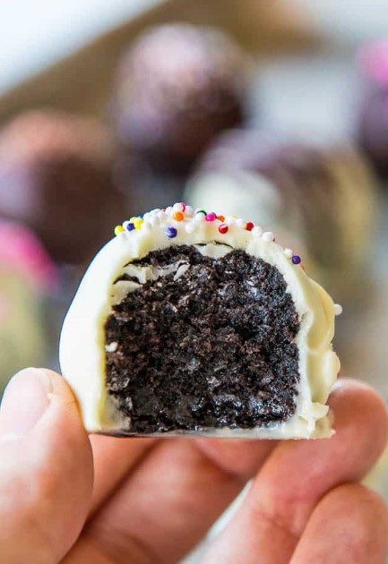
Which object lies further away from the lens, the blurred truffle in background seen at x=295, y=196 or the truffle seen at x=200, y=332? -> The blurred truffle in background
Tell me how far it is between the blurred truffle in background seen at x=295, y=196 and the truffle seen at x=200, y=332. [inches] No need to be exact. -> Approximately 4 inches
